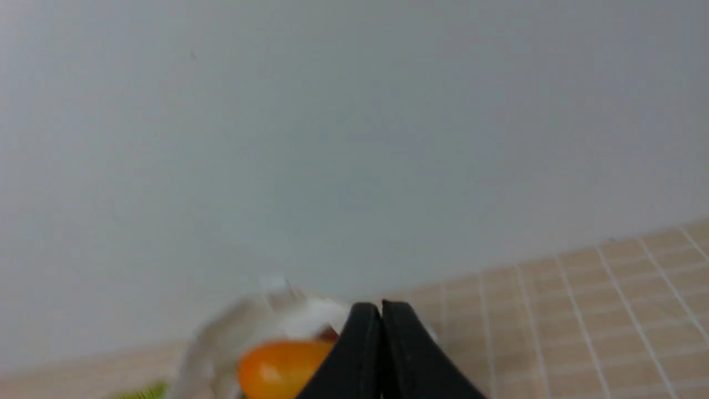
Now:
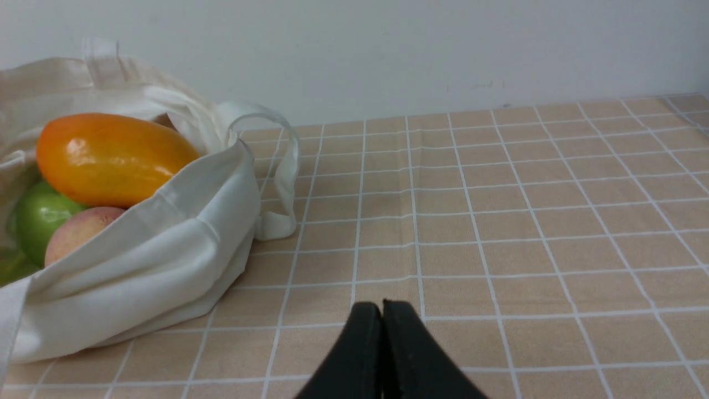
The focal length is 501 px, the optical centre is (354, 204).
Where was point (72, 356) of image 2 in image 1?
out of view
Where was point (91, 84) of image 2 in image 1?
[269, 309]
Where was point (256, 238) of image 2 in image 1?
out of view
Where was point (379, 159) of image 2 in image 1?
[501, 316]
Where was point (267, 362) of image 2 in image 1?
out of view
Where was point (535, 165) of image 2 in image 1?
[650, 305]
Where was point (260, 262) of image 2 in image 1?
out of view
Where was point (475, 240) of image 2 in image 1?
out of view
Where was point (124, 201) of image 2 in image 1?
out of view
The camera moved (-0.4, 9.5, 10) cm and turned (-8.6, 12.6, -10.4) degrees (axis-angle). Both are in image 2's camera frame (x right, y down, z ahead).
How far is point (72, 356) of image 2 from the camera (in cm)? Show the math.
In image 1: out of view, so can't triangulate
Depth: about 30.8 cm
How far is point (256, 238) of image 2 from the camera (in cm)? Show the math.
In image 1: out of view, so can't triangulate
Depth: about 38.4 cm
